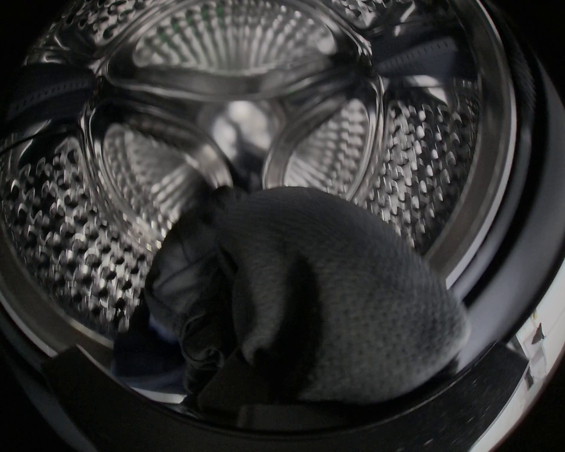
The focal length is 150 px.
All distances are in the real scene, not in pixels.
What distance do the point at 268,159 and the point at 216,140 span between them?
2.77 inches

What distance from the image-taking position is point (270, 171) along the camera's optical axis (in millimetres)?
197

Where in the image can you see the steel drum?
(70, 235)

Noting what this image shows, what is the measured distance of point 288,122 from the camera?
0.17 m

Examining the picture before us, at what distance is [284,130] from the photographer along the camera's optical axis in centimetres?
17.6

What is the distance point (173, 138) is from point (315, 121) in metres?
0.19

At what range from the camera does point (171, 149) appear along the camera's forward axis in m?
0.16

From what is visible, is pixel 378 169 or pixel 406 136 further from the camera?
pixel 378 169

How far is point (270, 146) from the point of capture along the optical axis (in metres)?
0.18

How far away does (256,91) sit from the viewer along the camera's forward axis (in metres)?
0.14

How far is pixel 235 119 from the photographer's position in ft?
0.51

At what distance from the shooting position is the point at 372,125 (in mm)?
210

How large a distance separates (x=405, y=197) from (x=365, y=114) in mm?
150

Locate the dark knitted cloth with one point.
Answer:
[329, 294]

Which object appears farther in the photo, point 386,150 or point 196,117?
point 386,150

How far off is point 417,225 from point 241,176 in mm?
248

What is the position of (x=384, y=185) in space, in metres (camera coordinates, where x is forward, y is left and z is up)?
(0.224, -0.175, 0.068)

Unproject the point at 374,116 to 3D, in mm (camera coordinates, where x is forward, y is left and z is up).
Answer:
(198, -157, 183)
